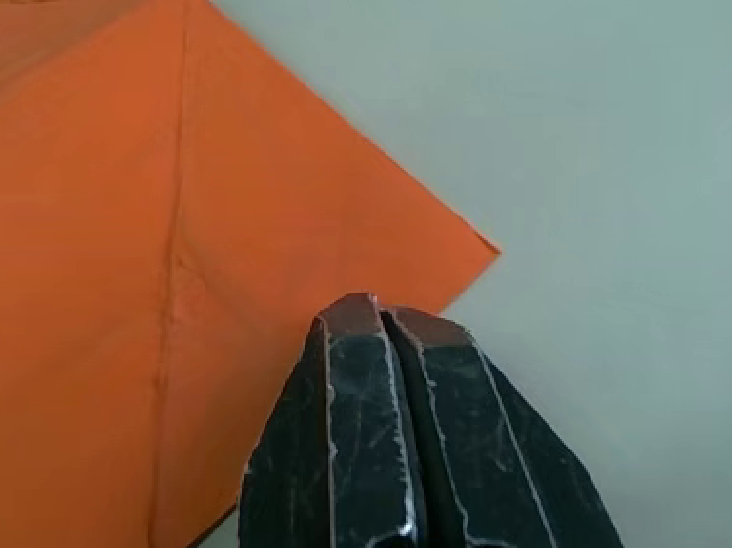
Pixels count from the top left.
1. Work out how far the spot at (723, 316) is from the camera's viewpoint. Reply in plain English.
About 11 centimetres from the camera.
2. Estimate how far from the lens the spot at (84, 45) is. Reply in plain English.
Maybe 12 centimetres.
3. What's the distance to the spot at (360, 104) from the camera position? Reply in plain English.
The spot at (360, 104) sits about 12 centimetres away.
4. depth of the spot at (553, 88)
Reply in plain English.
I'd say 12 centimetres.
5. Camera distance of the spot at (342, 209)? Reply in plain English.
Somewhere near 11 centimetres.
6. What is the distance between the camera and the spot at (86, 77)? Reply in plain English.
12 centimetres, roughly.
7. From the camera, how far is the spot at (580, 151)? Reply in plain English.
Around 12 centimetres.
